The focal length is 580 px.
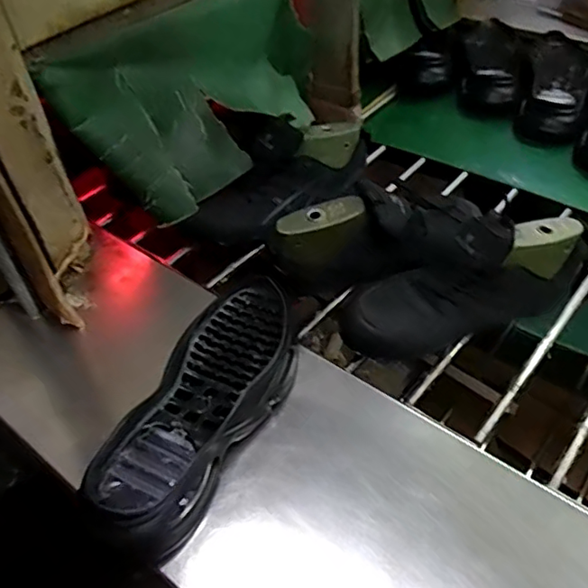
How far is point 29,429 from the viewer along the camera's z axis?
2.001ft

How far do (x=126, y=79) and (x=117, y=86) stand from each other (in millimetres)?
13

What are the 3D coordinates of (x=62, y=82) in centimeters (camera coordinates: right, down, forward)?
(-23.9, -21.9, 60.0)

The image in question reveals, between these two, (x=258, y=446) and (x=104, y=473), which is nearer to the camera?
(x=104, y=473)

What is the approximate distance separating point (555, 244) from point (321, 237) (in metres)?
0.232

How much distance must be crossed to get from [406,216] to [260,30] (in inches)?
13.16

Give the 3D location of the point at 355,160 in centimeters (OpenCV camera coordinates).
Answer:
(7.9, -17.1, 74.4)

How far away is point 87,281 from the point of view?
66.0cm

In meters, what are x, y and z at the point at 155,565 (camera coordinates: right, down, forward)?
(-0.103, 0.202, 0.433)

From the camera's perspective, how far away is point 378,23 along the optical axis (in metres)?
0.945

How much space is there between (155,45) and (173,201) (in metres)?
0.175

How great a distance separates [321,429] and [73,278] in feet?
1.099

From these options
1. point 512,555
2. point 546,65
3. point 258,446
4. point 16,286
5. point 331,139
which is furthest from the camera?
point 546,65

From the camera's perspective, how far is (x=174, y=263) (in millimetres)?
735

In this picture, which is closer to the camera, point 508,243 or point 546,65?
point 508,243

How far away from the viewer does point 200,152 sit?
690 millimetres

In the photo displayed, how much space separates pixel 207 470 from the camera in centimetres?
46.6

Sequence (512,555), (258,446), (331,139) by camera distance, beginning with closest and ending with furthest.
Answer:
(512,555) < (258,446) < (331,139)

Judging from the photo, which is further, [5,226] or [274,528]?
[5,226]

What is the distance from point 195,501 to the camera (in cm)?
45.5

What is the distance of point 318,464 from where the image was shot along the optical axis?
490mm

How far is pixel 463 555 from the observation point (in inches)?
17.10

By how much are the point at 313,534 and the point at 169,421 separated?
0.493 feet
